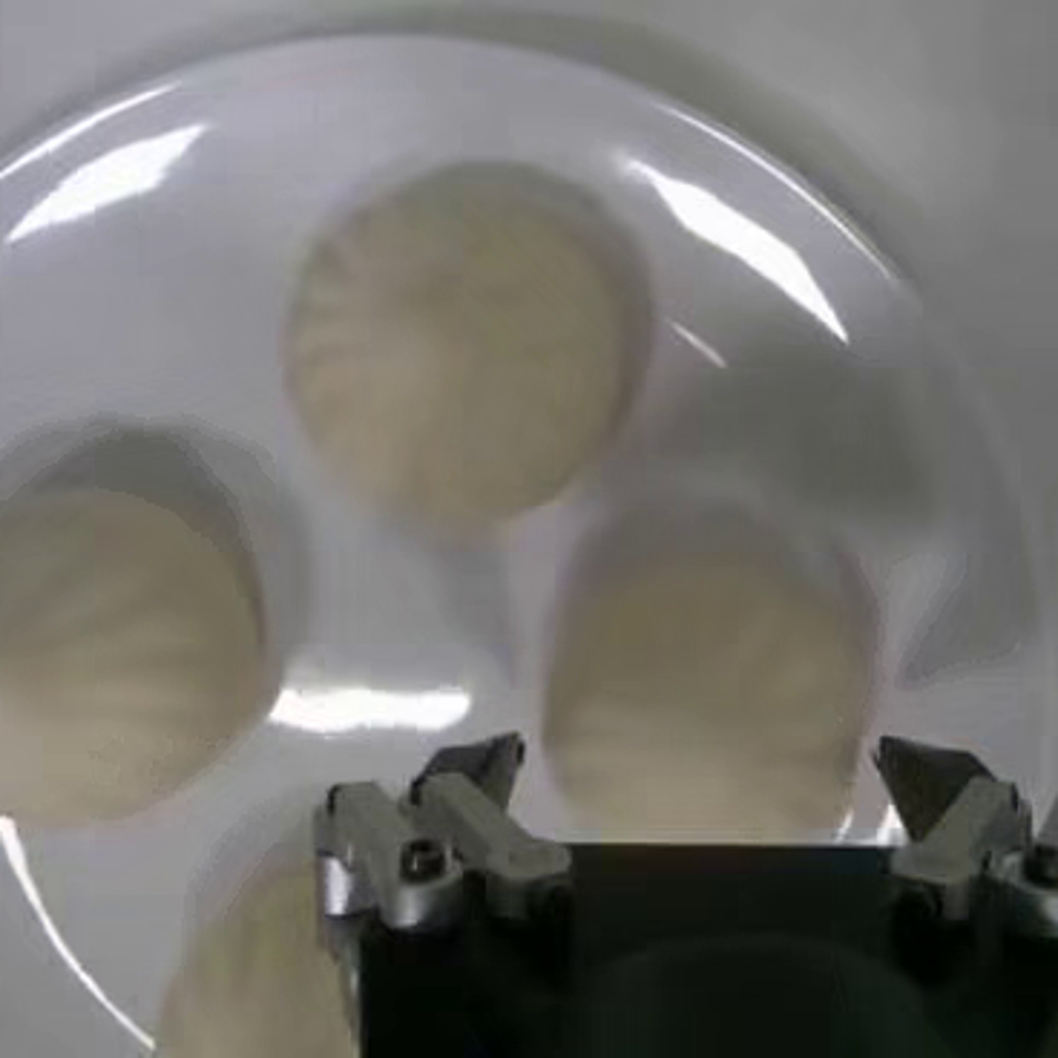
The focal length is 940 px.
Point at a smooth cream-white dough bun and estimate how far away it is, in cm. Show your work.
Pixel: (67, 651)
Edge pixels: (42, 496), (92, 820)
Size in pixels = √((92 − 42)² + (820 − 496)²) = 328 px
True size ≈ 7.3 cm
Depth = focal length × true size / size in pixels = 940 × 7.3 / 328 = 20.9 cm
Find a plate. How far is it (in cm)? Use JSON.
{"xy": [56, 343], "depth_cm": 23.3}
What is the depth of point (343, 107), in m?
0.23
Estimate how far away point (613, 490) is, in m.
0.25
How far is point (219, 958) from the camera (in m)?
0.22
